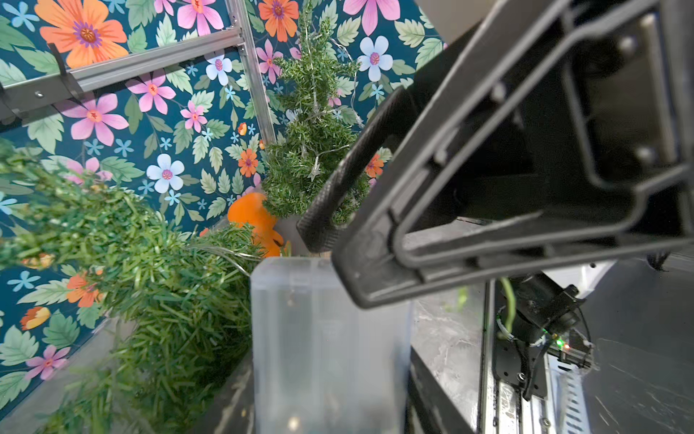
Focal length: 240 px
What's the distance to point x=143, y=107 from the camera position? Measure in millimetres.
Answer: 514 mm.
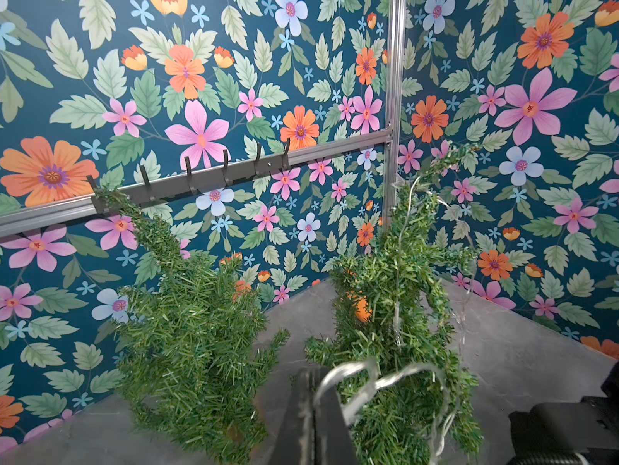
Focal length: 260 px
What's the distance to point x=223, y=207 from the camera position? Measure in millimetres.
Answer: 634 mm.
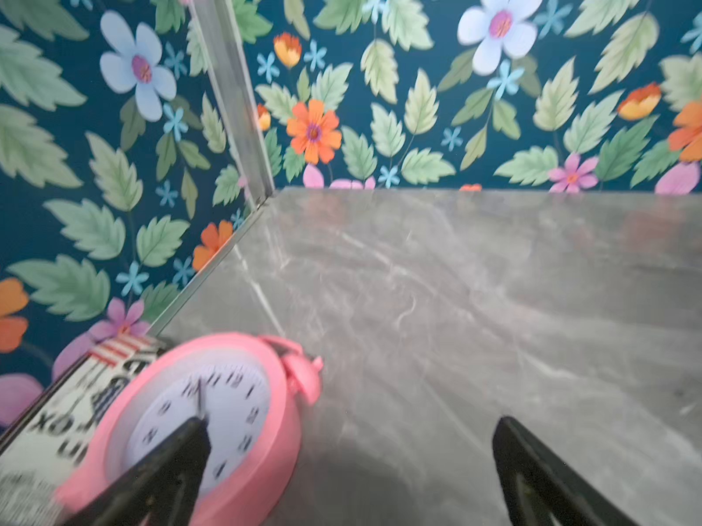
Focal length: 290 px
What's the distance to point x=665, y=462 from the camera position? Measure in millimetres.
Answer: 159 mm.
